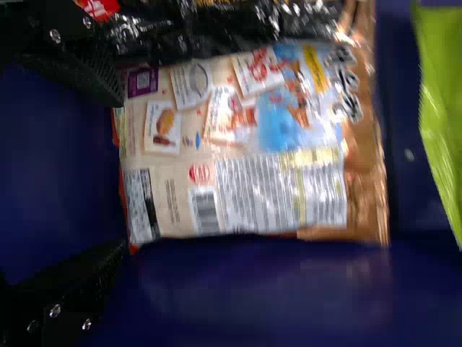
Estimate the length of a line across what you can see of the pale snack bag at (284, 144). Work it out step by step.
Actual size: about 19.9 cm
Edges: (120, 149), (379, 142)
Size in pixels = sqrt((379 - 120)^2 + (149 - 142)^2) = 259 px
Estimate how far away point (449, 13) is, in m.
0.17
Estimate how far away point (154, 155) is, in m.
0.22
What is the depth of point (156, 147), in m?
0.22
